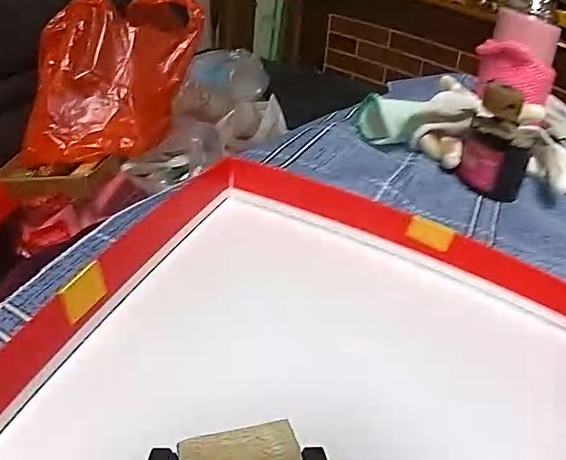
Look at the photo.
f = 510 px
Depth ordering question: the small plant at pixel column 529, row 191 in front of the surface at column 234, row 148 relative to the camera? I'd need a view that shows the small plant, and this one doesn't.
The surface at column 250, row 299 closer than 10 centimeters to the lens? No.
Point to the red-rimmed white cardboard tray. column 432, row 235
